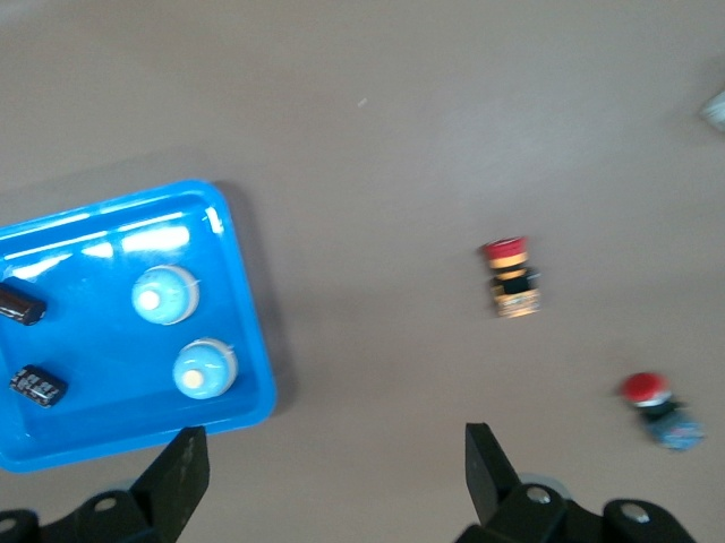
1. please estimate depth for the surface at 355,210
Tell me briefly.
The surface at 355,210 lies at roughly 0.462 m from the camera.
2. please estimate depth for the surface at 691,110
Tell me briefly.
The surface at 691,110 lies at roughly 0.433 m from the camera.
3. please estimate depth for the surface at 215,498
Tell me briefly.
The surface at 215,498 lies at roughly 0.507 m from the camera.
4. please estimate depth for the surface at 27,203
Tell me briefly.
The surface at 27,203 lies at roughly 0.479 m from the camera.
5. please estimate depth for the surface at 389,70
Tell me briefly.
The surface at 389,70 lies at roughly 0.445 m from the camera.
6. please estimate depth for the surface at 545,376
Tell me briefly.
The surface at 545,376 lies at roughly 0.472 m from the camera.
